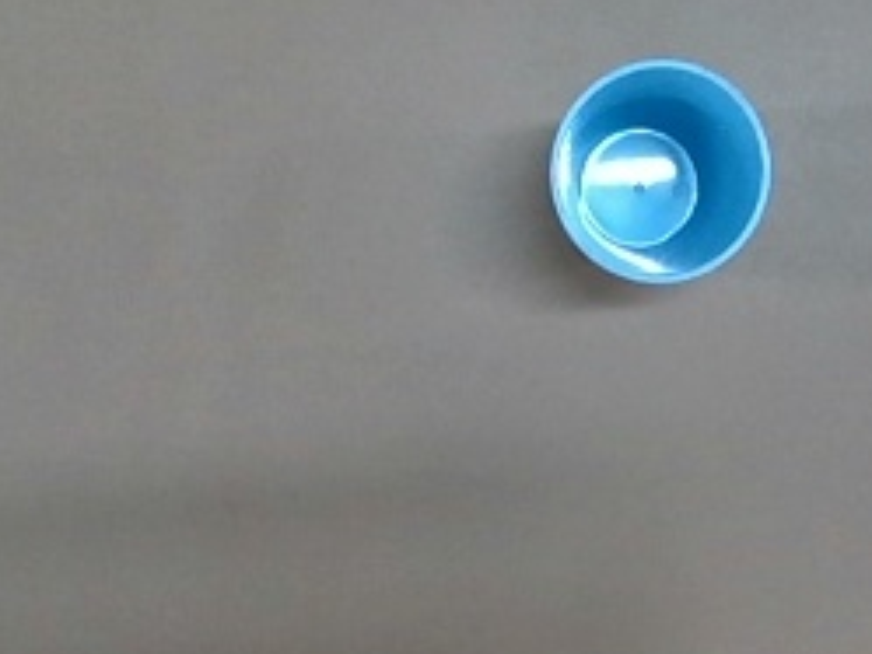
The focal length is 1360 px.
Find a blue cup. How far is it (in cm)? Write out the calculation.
Location: (660, 166)
Edges: (660, 61), (660, 281)
Apparent size = 281 − 61 = 220 px
Real size ≈ 9.2 cm
Depth = focal length × real size ÷ apparent size = 1360 × 9.2 ÷ 220 = 56.9 cm
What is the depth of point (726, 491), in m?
0.641
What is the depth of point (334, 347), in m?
0.629
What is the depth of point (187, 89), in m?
0.610
